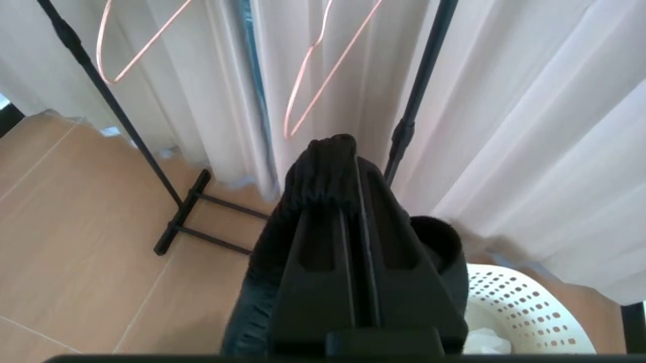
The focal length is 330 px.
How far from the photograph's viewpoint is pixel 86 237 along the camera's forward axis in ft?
4.319

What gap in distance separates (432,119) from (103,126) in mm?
1516

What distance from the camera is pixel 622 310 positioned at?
1.209 m

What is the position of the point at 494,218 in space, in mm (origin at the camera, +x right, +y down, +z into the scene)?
(546, 117, 1043)

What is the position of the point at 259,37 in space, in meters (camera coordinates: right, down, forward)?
(-0.141, -0.325, 0.738)

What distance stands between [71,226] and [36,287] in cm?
25.3

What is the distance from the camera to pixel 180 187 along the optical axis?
1461 mm

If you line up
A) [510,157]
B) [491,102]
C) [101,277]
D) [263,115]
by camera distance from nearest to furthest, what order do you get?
[491,102]
[510,157]
[263,115]
[101,277]

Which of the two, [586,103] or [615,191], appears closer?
[586,103]

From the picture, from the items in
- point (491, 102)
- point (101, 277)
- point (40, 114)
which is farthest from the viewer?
point (40, 114)

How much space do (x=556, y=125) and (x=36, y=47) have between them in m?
1.661

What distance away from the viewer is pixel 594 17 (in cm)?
52.1

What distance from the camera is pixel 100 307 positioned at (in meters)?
1.175

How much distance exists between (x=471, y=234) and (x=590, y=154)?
522 millimetres

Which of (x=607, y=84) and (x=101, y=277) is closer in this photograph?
(x=607, y=84)

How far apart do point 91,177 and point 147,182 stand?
26.3 cm

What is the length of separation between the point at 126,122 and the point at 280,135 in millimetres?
440

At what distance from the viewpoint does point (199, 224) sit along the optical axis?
1367mm

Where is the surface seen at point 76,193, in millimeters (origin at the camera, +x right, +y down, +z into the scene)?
(-1084, 50, 1426)

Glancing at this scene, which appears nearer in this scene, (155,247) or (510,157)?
(510,157)

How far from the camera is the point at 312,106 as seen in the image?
0.940m

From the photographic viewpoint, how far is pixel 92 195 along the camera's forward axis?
1.424 meters

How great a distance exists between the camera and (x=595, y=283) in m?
1.202
